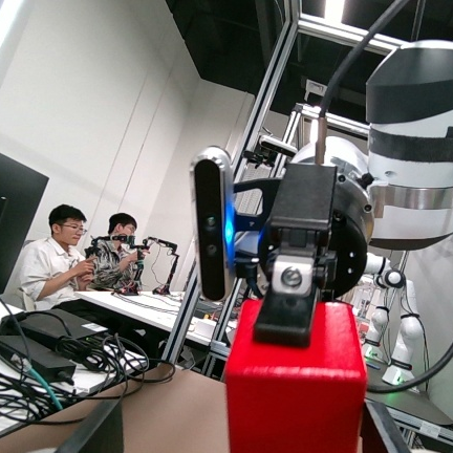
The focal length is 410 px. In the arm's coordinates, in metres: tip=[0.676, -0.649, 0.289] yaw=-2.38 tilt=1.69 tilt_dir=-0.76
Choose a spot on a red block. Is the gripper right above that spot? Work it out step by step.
Red block: at (294, 397)
Going straight down, the gripper lands at: (243, 409)
Error right in the image ~ 0.016 m
Error up in the image ~ -0.014 m (as if seen from straight overhead; perspective puts the point's pixel above the landing spot)
Image right, in the arm's axes = (cos(yaw), sin(yaw)) = (cos(-2.38), sin(-2.38)) = (-0.724, -0.690)
Image up, in the arm's axes = (-sin(yaw), cos(yaw)) = (0.690, -0.724)
Move = error right * image right + error up * image up = 0.016 * (-0.724, -0.690) + (-0.014) * (0.690, -0.724) = (-0.021, -0.001) m
Target = tip + move = (0.676, -0.649) + (-0.021, -0.001) = (0.655, -0.650) m
Distance to move = sqrt((-0.021)**2 + (-0.001)**2) = 0.021 m
Lined up (within 0.02 m)? 0.021 >= 0.02, so no
